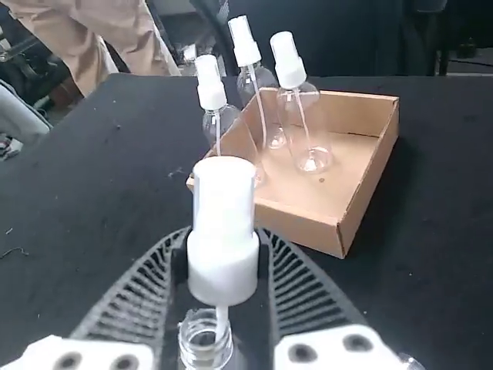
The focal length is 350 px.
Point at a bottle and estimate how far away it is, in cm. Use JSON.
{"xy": [305, 131], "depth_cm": 31.1}
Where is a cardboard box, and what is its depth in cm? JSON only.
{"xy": [351, 116], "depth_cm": 33.8}
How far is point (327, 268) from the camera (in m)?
0.275
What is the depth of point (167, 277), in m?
0.103
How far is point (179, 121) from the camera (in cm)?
47.5
